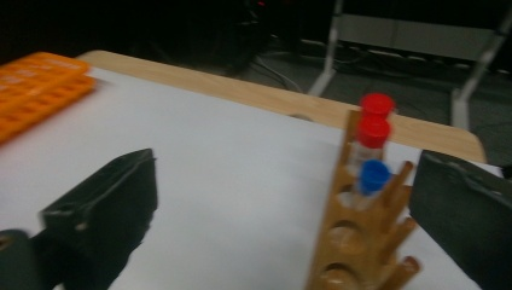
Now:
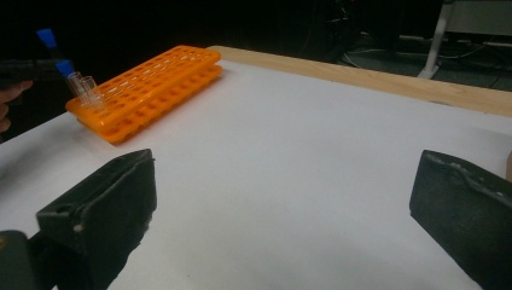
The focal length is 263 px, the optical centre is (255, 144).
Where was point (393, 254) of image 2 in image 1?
[226, 270]
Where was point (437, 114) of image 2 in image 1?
[291, 127]
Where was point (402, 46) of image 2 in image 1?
[307, 50]
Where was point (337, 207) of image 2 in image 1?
[186, 228]
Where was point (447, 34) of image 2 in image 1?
[340, 42]
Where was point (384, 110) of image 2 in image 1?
[249, 125]
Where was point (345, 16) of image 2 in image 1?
[255, 19]
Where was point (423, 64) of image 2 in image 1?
[322, 68]
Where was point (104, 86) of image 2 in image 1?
out of view
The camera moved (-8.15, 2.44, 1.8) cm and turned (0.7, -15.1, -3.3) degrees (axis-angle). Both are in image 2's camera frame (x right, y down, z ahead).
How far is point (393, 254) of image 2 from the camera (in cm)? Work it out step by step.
Same point in image 1: (226, 270)
Lens distortion: small
Corrected for the turn = (226, 270) rotated by (-0.7, 15.1, 3.3) degrees = (288, 274)
Parallax in x = 288 - 393 = -105 px
Pixels from centre = 288 - 255 = 33 px
Depth = (focal length * move right - pixels from centre * move ahead) / parallax = (263 * (-8.15) - 33 * 1.8) / (-105) = (-2143.45 - 59.4) / (-105) = -2202.85 / (-105) = 21.0 cm
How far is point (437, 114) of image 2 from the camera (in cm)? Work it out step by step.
Same point in image 1: (291, 127)
Lens distortion: small
Corrected for the turn = (291, 127) rotated by (-0.7, 15.1, 3.3) degrees = (367, 133)
Parallax in x = 367 - 437 = -70 px
Pixels from centre = 367 - 255 = 112 px
Depth = (focal length * move right - pixels from centre * move ahead) / parallax = (263 * (-8.15) - 112 * 1.8) / (-70) = (-2143.45 - 201.6) / (-70) = -2345.05 / (-70) = 33.5 cm
